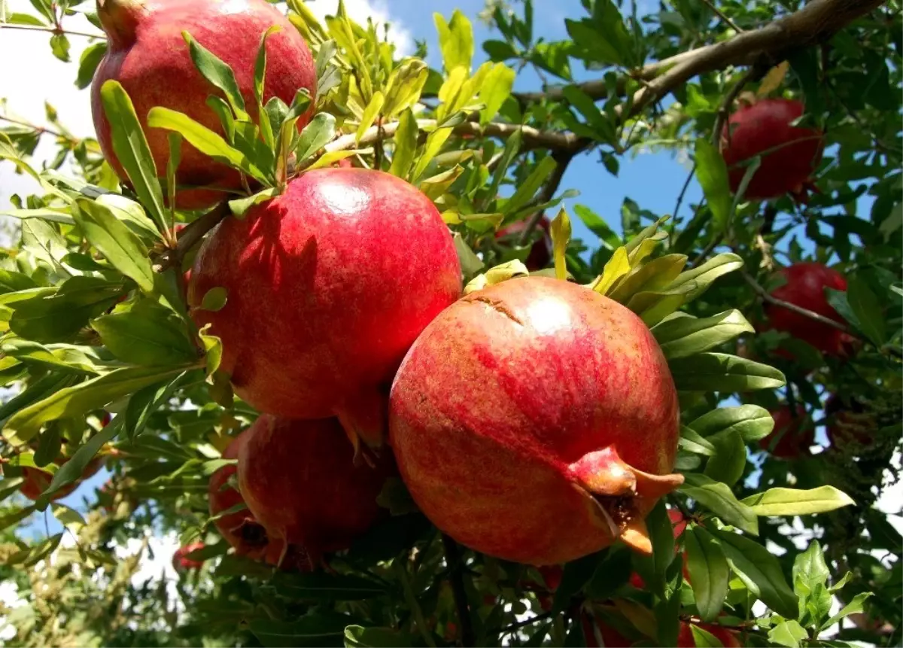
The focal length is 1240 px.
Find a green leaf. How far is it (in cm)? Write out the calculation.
Pixel: (132, 149)
Edge pixels: (107, 82), (162, 228)
Apparent size = √((162 - 107)² + (228 - 82)²) = 156 px
True size ≈ 5.4 cm
Distance = focal length · true size / apparent size = 1240 · 5.4 / 156 = 42.9 cm
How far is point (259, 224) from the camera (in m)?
0.437
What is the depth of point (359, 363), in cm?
43.5
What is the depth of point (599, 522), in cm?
40.1
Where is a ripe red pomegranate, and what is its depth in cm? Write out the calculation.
Pixel: (536, 422)
Edge pixels: (411, 349), (663, 493)
Apparent size = √((663 - 411)² + (493 - 349)²) = 290 px
True size ≈ 9.6 cm
Distance = focal length · true size / apparent size = 1240 · 9.6 / 290 = 41.0 cm
